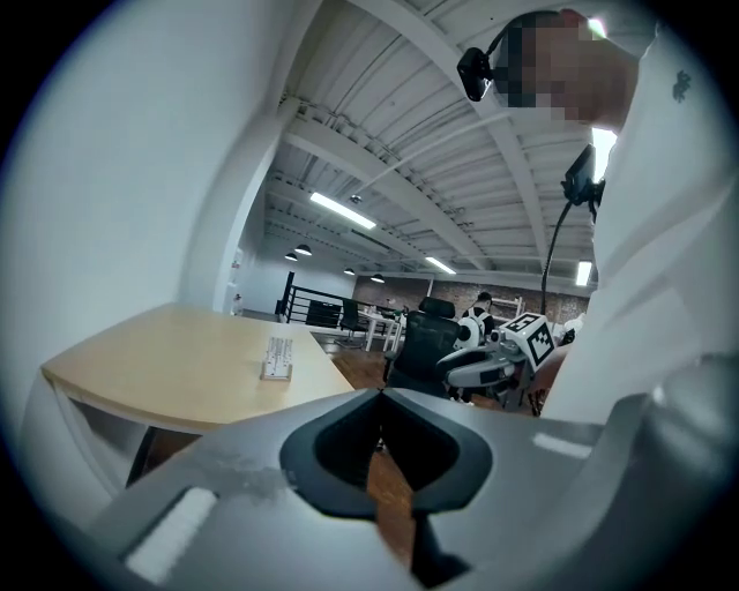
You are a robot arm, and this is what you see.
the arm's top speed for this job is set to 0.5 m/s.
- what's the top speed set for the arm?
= the arm's top speed is set to 0.5 m/s.
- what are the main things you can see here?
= table, small pale object, office chair, person, robot arm, ceiling lights
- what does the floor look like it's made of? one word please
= wood
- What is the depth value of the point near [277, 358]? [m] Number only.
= 0.53
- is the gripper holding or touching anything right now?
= no, the gripper looks empty and isn't touching anything.
